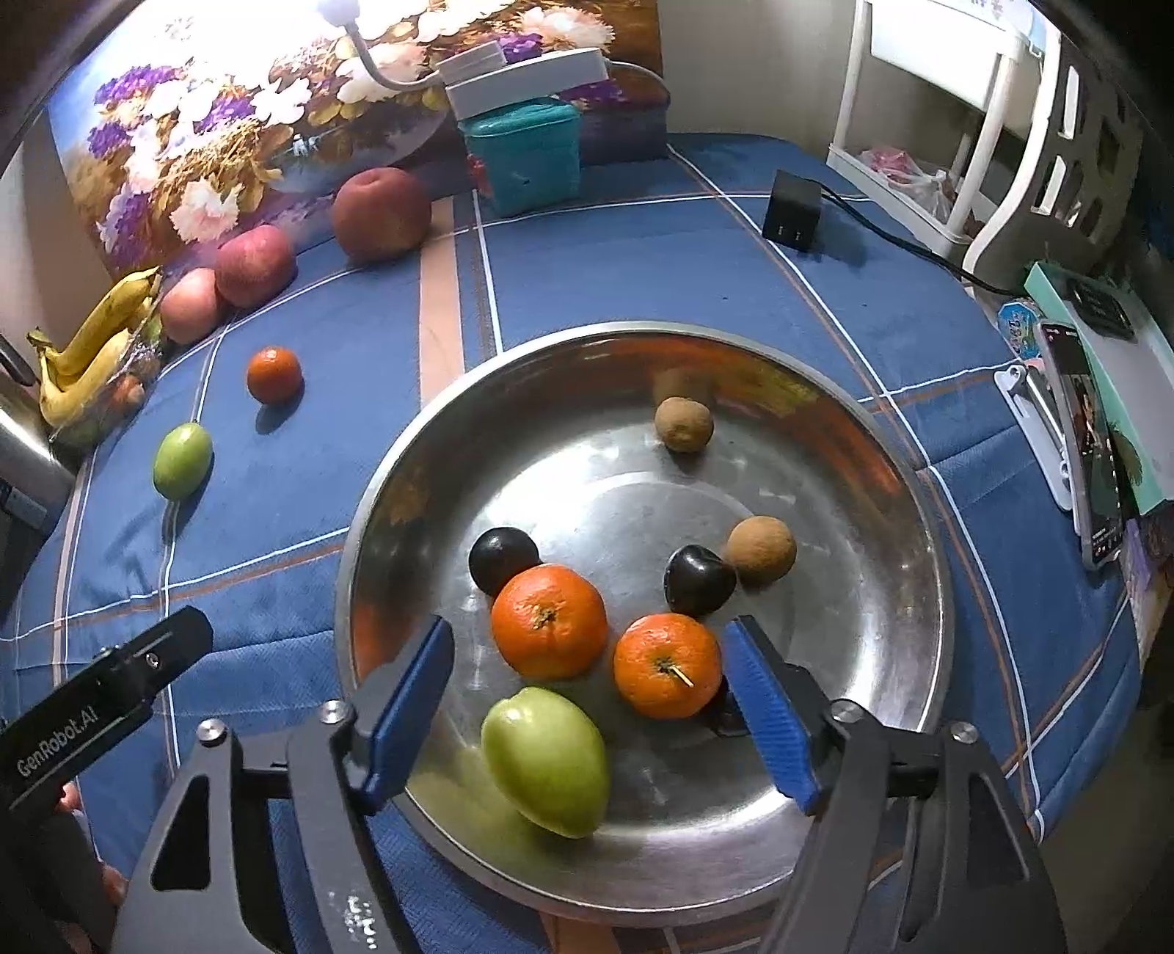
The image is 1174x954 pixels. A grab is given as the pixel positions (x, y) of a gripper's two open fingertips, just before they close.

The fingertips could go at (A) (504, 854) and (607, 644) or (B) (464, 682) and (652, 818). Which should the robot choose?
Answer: B

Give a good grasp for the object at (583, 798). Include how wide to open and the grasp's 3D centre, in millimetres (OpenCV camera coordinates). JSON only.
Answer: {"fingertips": [[446, 693], [666, 809]], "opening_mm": 88, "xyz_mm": [-11, 87, 138]}

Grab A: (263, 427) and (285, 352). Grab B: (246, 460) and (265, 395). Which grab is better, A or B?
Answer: A

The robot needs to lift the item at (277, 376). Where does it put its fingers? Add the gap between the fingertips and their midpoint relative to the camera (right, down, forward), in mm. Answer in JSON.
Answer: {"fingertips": [[240, 396], [328, 372]], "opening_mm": 77, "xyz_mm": [-186, -73, 223]}

